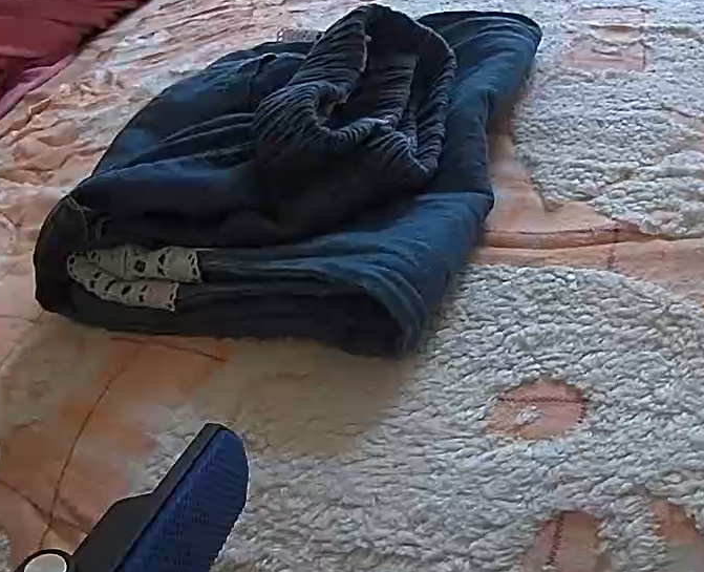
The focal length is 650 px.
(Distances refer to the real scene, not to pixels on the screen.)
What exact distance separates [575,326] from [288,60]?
183 millimetres

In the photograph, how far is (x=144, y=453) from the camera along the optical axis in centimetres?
19.6

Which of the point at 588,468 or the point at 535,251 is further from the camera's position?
the point at 535,251

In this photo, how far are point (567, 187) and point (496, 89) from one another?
0.196 ft

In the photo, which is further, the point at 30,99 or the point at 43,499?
the point at 30,99

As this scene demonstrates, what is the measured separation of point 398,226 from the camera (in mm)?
217

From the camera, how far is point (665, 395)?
0.150 m

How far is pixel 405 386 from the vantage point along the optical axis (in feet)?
0.604

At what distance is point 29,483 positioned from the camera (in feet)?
0.669

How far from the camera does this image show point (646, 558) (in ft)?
0.388

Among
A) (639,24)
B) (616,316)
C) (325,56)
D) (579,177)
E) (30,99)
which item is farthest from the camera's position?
(30,99)

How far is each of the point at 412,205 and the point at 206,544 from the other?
157 mm

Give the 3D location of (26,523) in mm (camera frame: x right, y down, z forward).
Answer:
(-117, 81, 193)

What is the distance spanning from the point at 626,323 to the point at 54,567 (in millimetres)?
158

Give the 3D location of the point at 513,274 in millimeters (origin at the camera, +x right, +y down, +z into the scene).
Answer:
(53, -4, 206)

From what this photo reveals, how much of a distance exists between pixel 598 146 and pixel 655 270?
0.088 metres

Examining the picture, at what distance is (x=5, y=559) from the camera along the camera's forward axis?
18.6 cm

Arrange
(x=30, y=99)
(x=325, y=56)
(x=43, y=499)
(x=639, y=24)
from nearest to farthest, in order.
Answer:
(x=43, y=499) → (x=325, y=56) → (x=639, y=24) → (x=30, y=99)

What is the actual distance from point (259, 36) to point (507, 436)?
0.479 metres

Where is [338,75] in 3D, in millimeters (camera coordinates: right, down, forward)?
(-8, -86, 256)

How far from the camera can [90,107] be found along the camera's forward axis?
1.836 feet

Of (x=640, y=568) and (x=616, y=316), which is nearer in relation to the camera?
(x=640, y=568)

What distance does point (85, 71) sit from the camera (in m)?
0.705
